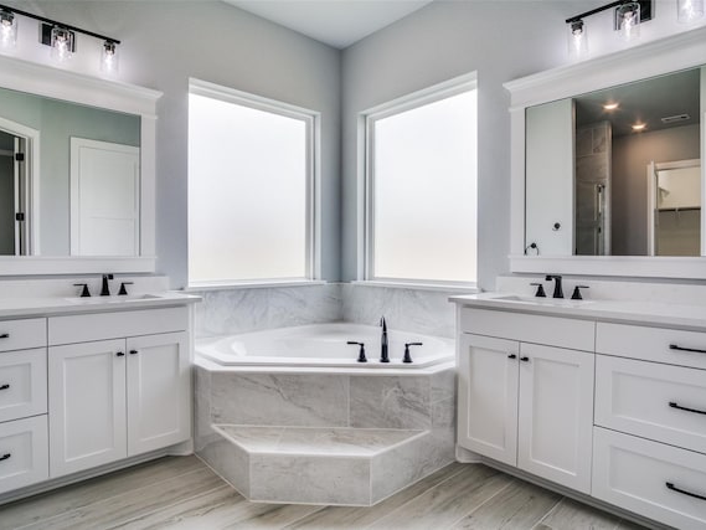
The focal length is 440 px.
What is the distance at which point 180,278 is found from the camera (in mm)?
2840

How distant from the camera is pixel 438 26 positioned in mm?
2989

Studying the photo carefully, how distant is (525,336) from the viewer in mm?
2032

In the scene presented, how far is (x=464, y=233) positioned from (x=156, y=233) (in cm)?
202

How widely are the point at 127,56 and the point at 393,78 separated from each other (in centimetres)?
181

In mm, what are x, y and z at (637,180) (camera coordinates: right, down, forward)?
(1418, -421, 2172)

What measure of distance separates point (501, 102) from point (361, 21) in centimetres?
133

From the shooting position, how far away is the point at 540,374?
199cm

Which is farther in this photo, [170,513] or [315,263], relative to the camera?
[315,263]

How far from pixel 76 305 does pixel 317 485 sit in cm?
136

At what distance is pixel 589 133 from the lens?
7.62ft

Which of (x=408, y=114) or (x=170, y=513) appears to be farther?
(x=408, y=114)

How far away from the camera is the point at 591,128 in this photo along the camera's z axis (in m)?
2.32

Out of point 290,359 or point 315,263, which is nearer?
point 290,359

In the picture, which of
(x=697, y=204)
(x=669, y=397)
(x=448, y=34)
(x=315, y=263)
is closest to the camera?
(x=669, y=397)

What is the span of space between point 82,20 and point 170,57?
486 mm

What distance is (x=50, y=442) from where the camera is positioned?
1.93 meters

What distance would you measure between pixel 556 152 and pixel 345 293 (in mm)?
1931

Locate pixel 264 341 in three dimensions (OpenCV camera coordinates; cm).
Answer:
(-61, 54, 304)

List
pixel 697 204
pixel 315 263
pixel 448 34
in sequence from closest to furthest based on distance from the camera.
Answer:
1. pixel 697 204
2. pixel 448 34
3. pixel 315 263

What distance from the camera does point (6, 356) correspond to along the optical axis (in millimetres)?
1828

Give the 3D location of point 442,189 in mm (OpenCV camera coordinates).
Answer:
(646, -547, 3145)

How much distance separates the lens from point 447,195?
123 inches
